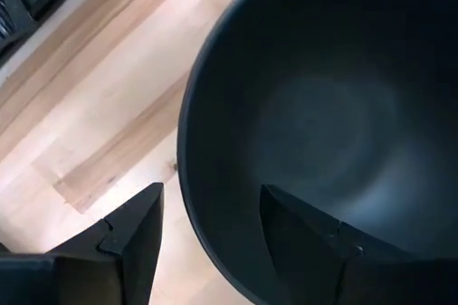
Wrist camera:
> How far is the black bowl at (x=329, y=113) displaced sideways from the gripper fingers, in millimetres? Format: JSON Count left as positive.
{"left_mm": -70}
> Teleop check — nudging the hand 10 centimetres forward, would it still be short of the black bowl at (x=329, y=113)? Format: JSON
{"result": false}
